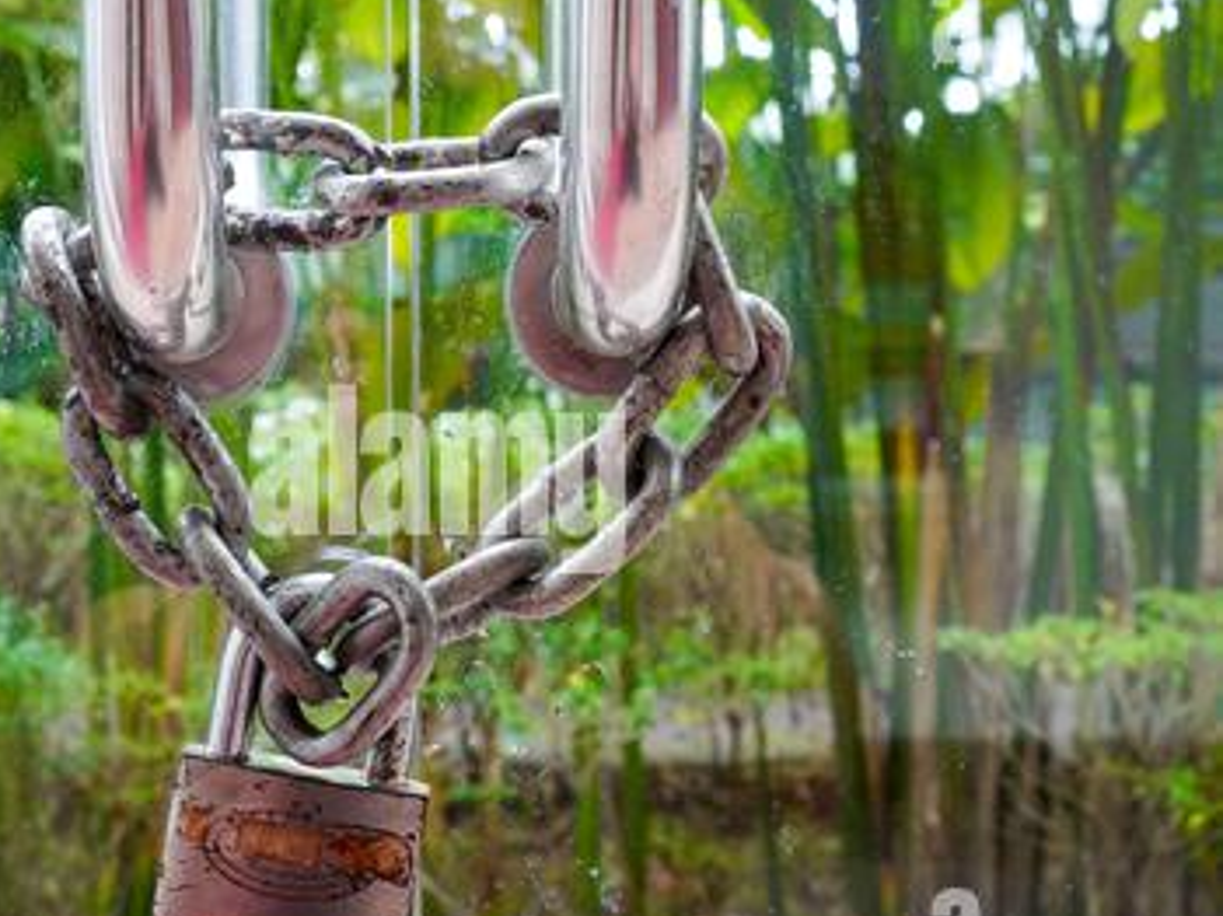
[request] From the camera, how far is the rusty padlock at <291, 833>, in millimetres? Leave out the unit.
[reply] 626
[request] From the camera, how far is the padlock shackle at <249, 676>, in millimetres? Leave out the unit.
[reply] 613
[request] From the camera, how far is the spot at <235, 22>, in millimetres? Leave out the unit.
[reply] 637
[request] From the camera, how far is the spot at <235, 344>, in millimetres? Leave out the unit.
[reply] 592
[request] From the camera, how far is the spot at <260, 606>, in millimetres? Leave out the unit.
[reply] 579
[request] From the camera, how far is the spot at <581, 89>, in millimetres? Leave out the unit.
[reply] 542
